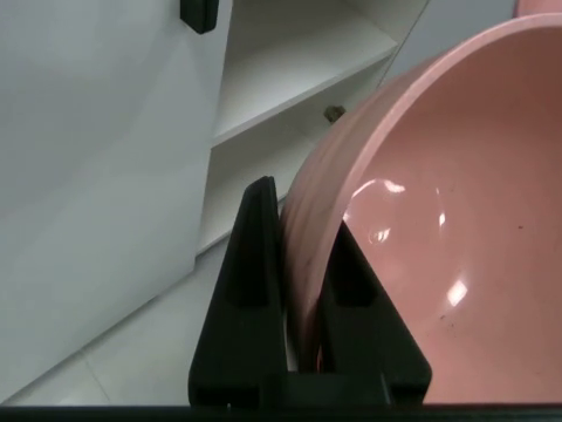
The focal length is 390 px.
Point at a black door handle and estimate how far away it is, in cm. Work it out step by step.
Position in the image: (198, 19)
Edge pixels: (180, 16), (217, 16)
Size in pixels = 217 - 180 = 37 px
Real size ~ 2.3 cm
Distance = focal length * real size / size in pixels = 390 * 2.3 / 37 = 24.2 cm
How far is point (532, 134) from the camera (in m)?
0.143
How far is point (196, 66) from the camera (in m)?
0.286
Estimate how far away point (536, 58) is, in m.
0.109
